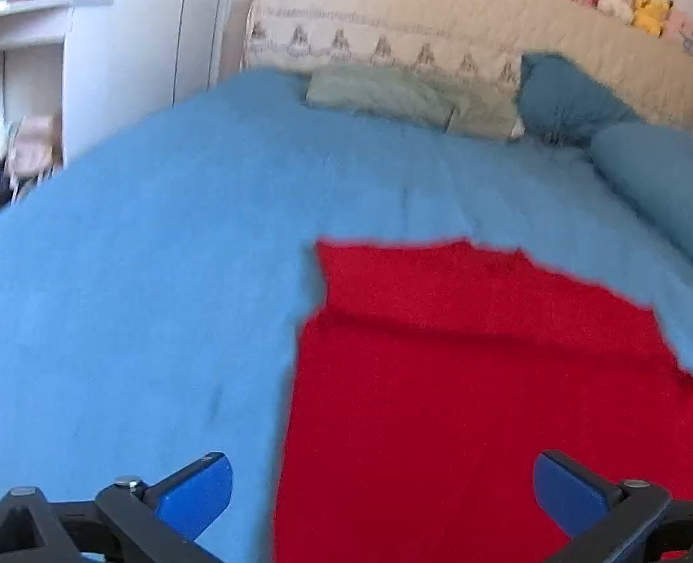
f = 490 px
> From this vantage point, how far off is the spot at (x=297, y=104)?
(A) 487.8 cm
(B) 933.6 cm
(C) 254.9 cm
(D) 133.2 cm
(D)
> What depth would a depth sensor at the camera report for the spot at (x=316, y=438)?
(A) 34.5 cm
(B) 23.9 cm
(C) 49.8 cm
(A)
> Looking at this photo, what's the depth of the spot at (x=608, y=558)?
(A) 12.6 cm
(B) 26.6 cm
(C) 5.9 cm
(C)
> What depth does the camera see the spot at (x=479, y=37) at?
(A) 686.2 cm
(B) 331.0 cm
(C) 159.6 cm
(D) 1422.5 cm
(C)
> What's farther from the viewpoint: the spot at (x=351, y=225) or the spot at (x=399, y=162)?
(A) the spot at (x=351, y=225)
(B) the spot at (x=399, y=162)
(B)
> the depth at the spot at (x=340, y=319)?
(A) 47.6 cm
(B) 73.8 cm
(A)
